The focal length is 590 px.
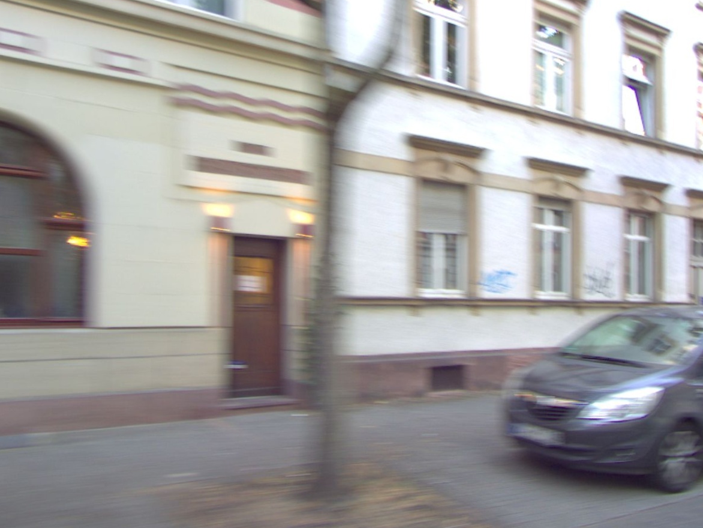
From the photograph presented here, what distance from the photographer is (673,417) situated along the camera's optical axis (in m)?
5.03

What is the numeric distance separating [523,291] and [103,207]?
7186mm

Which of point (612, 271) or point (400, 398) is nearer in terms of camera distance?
point (400, 398)

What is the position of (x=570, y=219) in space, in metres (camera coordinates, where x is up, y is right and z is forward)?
(0.83, 4.28, 11.57)

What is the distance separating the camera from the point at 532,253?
11.8m

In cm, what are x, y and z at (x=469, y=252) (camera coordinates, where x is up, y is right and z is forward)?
(19, 203, 1016)

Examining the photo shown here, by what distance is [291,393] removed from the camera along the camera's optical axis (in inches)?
328

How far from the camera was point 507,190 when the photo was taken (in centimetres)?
1066

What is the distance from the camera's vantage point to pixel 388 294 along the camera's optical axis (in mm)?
9123

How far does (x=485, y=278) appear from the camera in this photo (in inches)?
404

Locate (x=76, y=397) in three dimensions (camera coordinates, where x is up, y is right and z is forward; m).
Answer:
(-1.51, -3.22, 6.85)

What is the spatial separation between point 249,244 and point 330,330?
14.3ft

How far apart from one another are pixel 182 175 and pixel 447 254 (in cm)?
498

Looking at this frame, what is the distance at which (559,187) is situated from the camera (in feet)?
37.5

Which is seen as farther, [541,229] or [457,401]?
[541,229]

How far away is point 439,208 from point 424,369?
263 centimetres

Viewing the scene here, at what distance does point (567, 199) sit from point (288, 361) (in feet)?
21.5

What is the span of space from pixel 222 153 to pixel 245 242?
123 cm

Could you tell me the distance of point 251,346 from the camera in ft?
27.8

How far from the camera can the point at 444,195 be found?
10.1 metres

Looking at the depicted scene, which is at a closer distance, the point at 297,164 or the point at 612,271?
the point at 297,164

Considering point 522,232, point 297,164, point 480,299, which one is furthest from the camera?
point 522,232

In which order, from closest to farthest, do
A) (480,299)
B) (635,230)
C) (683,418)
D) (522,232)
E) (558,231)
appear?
1. (683,418)
2. (480,299)
3. (522,232)
4. (558,231)
5. (635,230)
